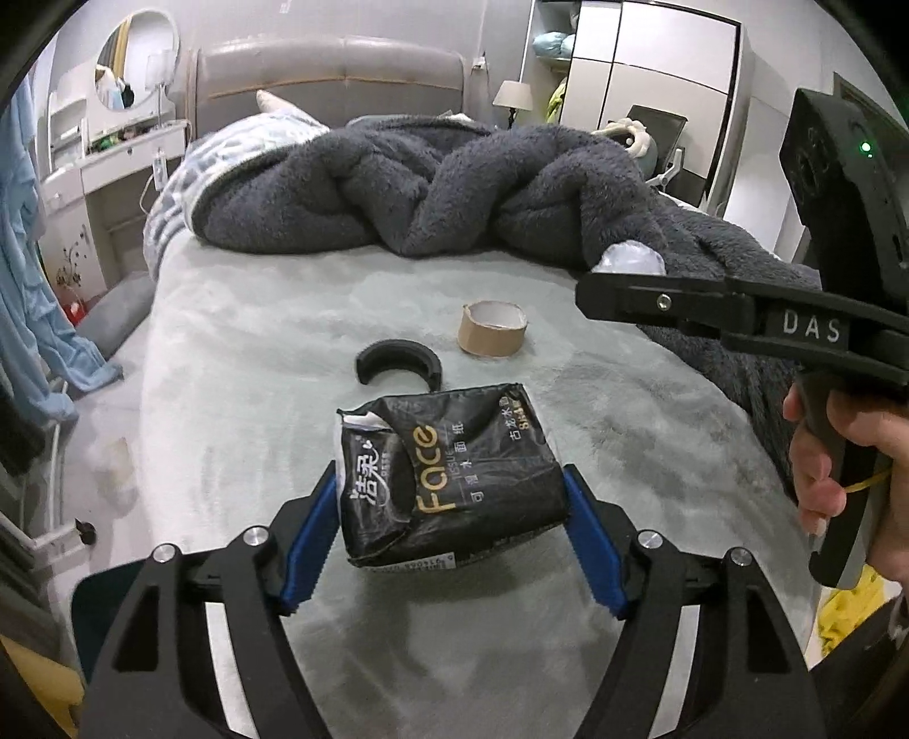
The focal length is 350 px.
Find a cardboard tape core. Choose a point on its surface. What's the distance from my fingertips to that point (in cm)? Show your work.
Where the fingertips would meet: pixel (451, 467), depth ≈ 13.1 cm
Cardboard tape core: pixel (492, 328), depth ≈ 21.5 cm
Ahead = object depth - fingertip depth = 21.5 - 13.1 = 8.4 cm
Right of the fingertips ≈ 2.5 cm
Down from the fingertips ≈ -6.4 cm
Distance = √(ahead² + right² + down²) = √(8.4² + 2.5² + (-6.4)²) = 10.9 cm
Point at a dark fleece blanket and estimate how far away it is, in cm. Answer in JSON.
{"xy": [455, 187], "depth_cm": 31.6}
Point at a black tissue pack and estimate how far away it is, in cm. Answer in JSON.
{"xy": [449, 478], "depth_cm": 10.1}
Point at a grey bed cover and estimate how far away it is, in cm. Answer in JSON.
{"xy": [239, 352], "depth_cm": 21.4}
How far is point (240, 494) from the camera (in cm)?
14.0
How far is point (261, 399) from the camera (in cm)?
18.5
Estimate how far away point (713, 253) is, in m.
0.279
